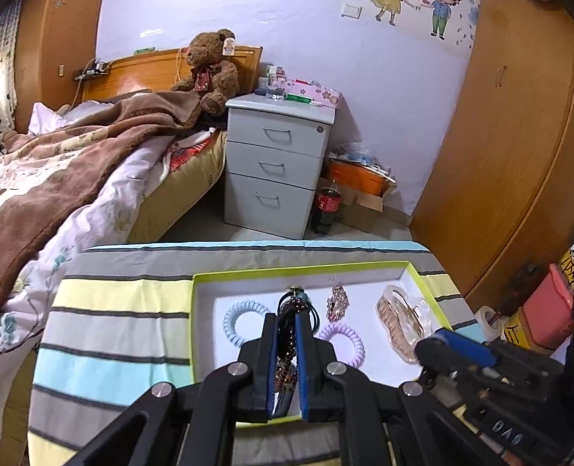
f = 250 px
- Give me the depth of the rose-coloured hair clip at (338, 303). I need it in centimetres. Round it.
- 27 centimetres
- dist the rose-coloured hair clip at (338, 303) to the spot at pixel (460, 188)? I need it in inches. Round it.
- 37 inches
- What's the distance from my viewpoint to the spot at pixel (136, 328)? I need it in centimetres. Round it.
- 20 centimetres
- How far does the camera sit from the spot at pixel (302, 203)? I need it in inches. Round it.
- 40 inches
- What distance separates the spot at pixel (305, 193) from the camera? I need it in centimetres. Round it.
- 99 centimetres
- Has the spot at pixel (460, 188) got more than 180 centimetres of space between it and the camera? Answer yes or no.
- No
